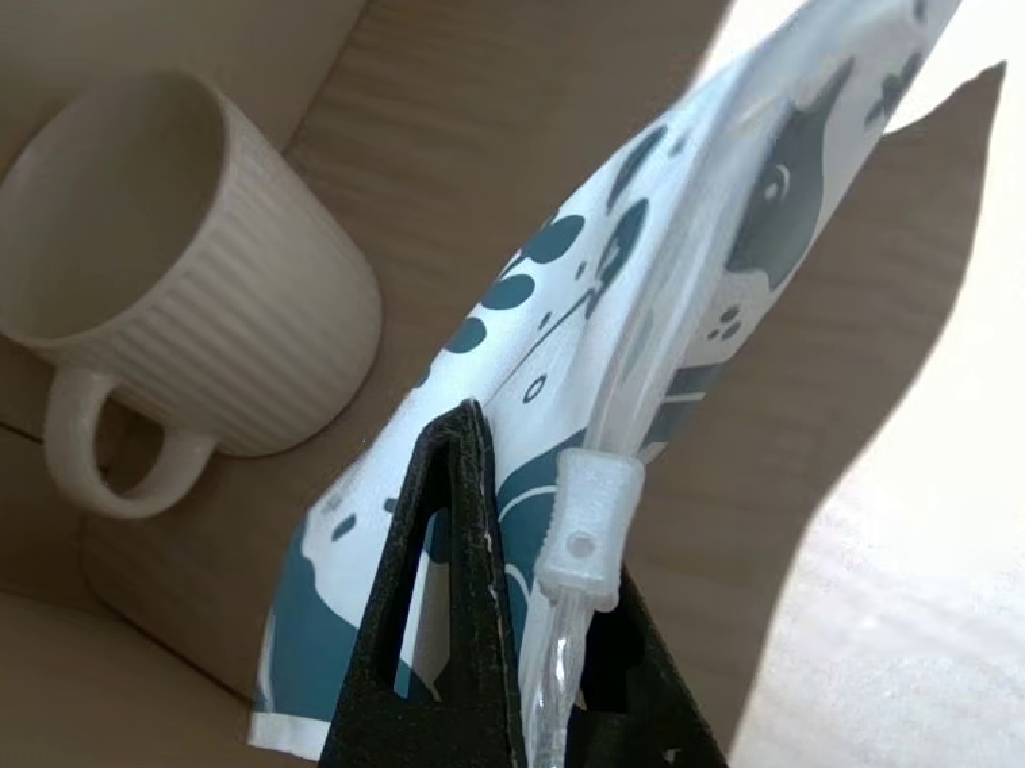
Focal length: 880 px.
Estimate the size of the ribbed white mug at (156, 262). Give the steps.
True span ~ 12.1 cm
Endpoints: (75, 100), (252, 455)
Apparent span = sqrt((252 - 75)**2 + (455 - 100)**2) = 397 px
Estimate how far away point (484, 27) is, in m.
0.334
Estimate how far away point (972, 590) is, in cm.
20.9
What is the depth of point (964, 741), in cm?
20.0
